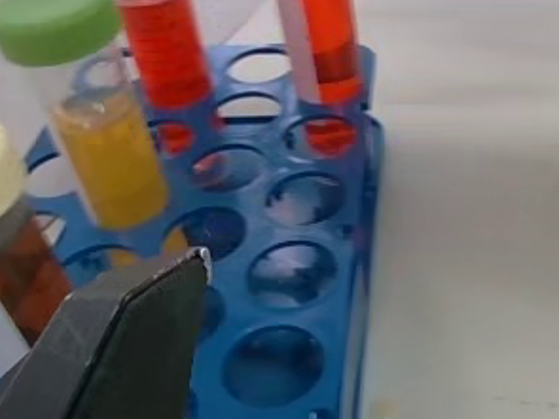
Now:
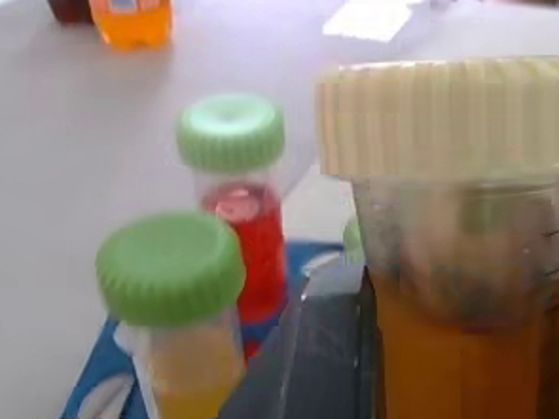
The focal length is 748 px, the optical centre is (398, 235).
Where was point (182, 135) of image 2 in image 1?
out of view
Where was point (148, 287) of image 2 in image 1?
[29, 25]
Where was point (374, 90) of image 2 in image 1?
moved
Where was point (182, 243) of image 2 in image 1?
out of view
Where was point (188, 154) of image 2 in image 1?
out of view
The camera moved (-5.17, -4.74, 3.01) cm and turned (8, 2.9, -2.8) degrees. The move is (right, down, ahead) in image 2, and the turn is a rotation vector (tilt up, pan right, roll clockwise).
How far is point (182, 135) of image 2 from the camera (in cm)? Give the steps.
Match in image 1: out of view, so can't triangulate
Depth by eye ~ 24.8 cm
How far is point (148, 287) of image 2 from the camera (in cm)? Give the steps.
Match in image 1: (29, 25)
Lens distortion: too large to triangulate
Depth by eye ~ 17.7 cm
